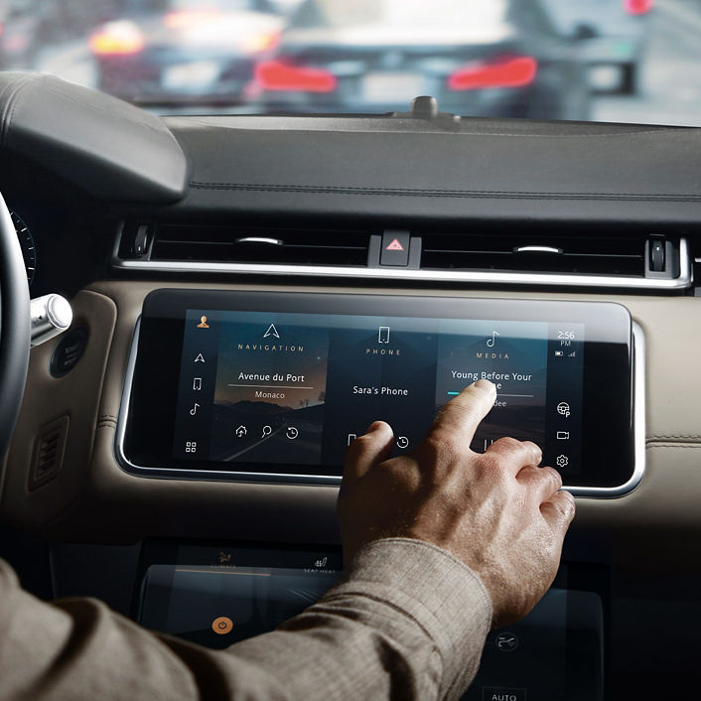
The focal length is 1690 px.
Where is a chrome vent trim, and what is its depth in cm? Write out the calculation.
Location: (422, 274)
Opposite edges: (111, 263), (691, 279)
Size in the image = √((691 - 111)² + (279 - 263)²) = 580 px
Real size ≈ 36.1 cm
Depth = focal length × real size / size in the image = 1690 × 36.1 / 580 = 105.2 cm
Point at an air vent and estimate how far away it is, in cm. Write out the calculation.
Location: (406, 257)
Opposite edges: (117, 247), (686, 262)
Size in the image = √((686 - 117)² + (262 - 247)²) = 569 px
Real size ≈ 36.1 cm
Depth = focal length × real size / size in the image = 1690 × 36.1 / 569 = 107.2 cm
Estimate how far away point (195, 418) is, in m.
1.04
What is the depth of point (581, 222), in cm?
105.0
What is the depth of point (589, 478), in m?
1.00
